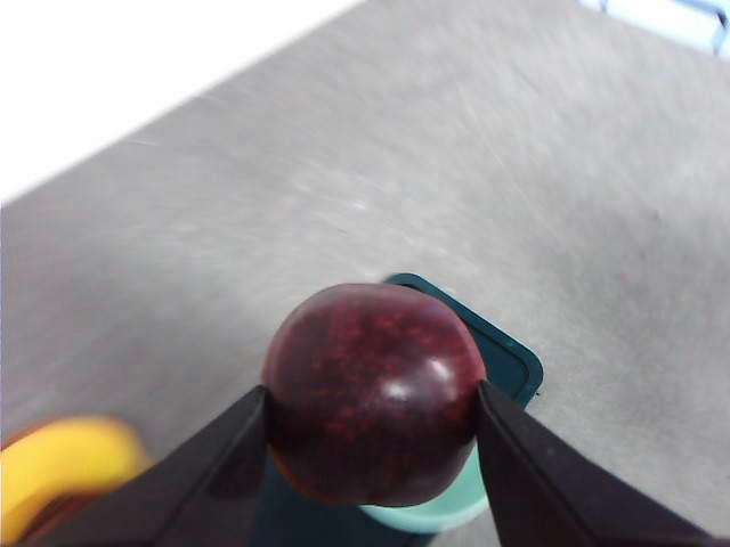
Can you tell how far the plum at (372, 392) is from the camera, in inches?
4.3 inches
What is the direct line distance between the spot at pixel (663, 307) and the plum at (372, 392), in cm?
46.0 centimetres
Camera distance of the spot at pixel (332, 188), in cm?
56.0 centimetres
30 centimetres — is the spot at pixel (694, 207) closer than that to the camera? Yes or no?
no
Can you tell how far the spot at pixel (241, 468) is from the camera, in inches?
3.9 inches
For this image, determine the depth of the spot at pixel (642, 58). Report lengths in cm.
72.4 centimetres
